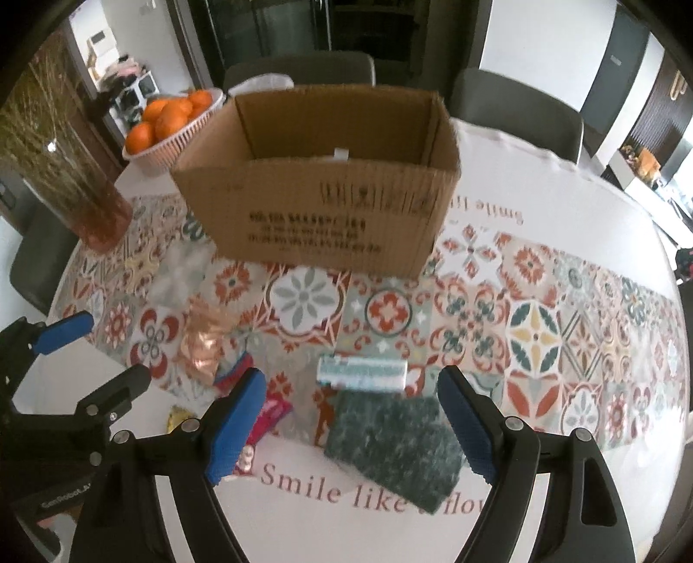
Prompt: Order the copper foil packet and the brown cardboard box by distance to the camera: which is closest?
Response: The brown cardboard box.

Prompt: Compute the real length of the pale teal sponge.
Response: About 7.2cm.

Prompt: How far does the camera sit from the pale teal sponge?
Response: About 20.6cm.

